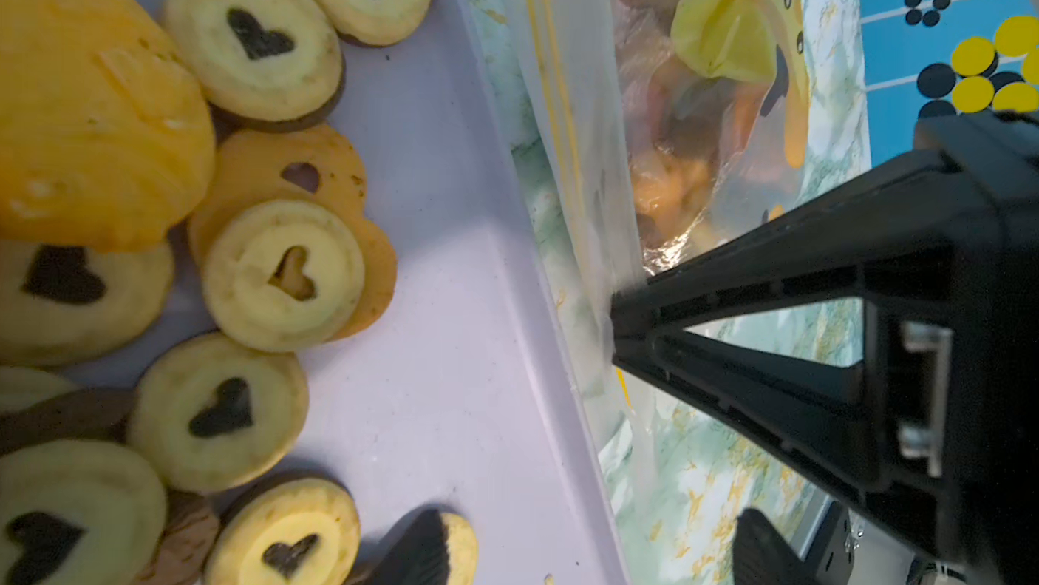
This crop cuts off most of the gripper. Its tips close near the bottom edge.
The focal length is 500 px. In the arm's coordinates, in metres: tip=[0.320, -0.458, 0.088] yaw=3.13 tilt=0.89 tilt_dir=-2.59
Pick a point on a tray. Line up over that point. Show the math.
Tray: at (446, 418)
Where the gripper would land: (413, 439)
Offset right in the picture ≈ 0.011 m
Offset up in the picture ≈ 0.003 m
Picture right, in the arm's axes = (cos(yaw), sin(yaw)) = (cos(3.13), sin(3.13)) = (-1.000, 0.012)
Picture up, in the arm's axes = (-sin(yaw), cos(yaw)) = (-0.012, -1.000)
Move = offset right · picture right + offset up · picture up = 0.011 · (-1.000, 0.012) + 0.003 · (-0.012, -1.000) = (-0.011, -0.003) m
New position = tip + move = (0.320, -0.458) + (-0.011, -0.003) = (0.309, -0.461) m
Distance to move = √((-0.011)² + (-0.003)²) = 0.011 m
Lined up before the move (within 0.02 m)? 0.011 < 0.02, so yes
